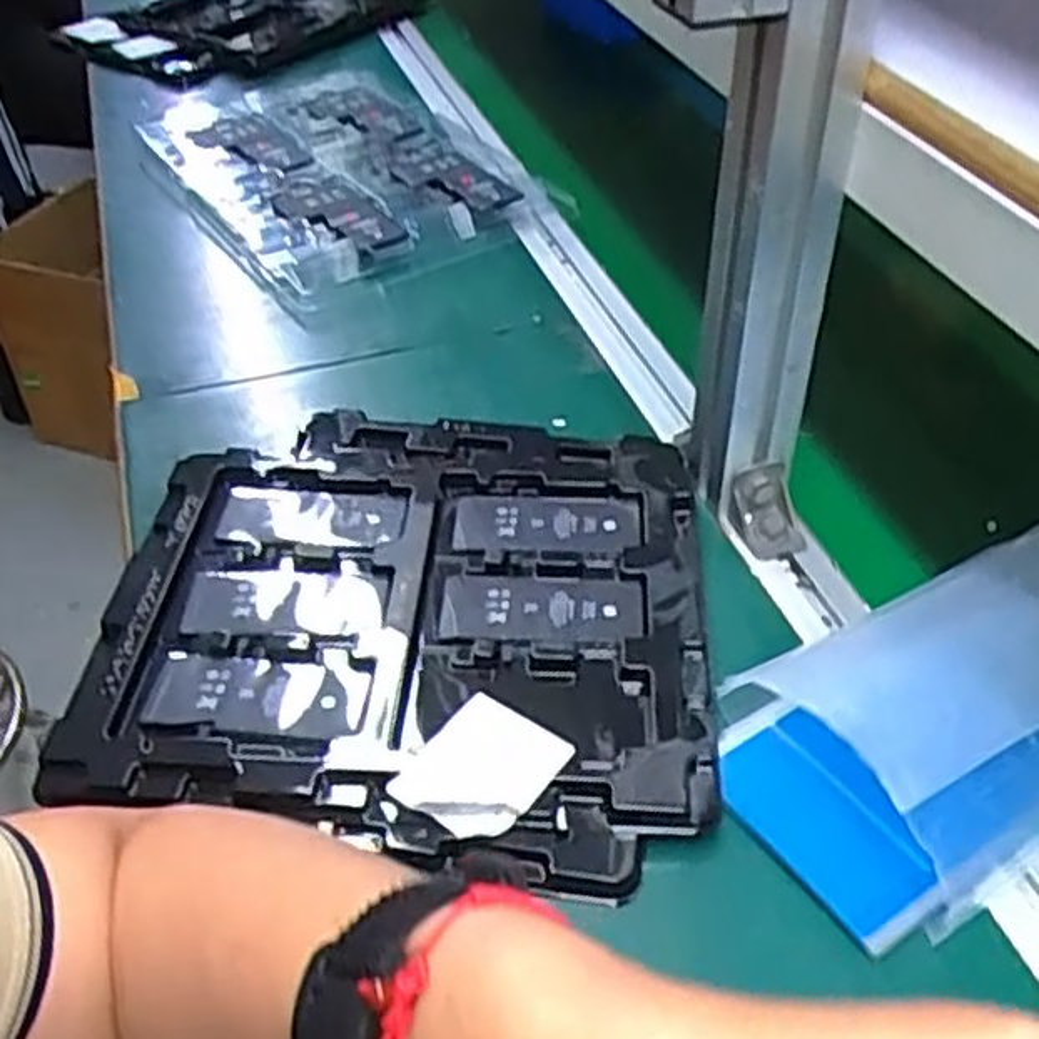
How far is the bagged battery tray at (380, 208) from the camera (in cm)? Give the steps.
Edges: (137, 127), (569, 202)
Real size ≈ 35.7 cm
Apparent size = sqrt((569 - 137)^2 + (202 - 127)^2) = 438 px
Focal length ≈ 1080 px
Depth = focal length * real size / apparent size = 1080 * 35.7 / 438 = 88.0 cm
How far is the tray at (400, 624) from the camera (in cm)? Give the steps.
Edges: (34, 778), (719, 778)
Real size ≈ 32.3 cm
Apparent size = 719 - 34 = 685 px
Depth = focal length * real size / apparent size = 1080 * 32.3 / 685 = 50.9 cm
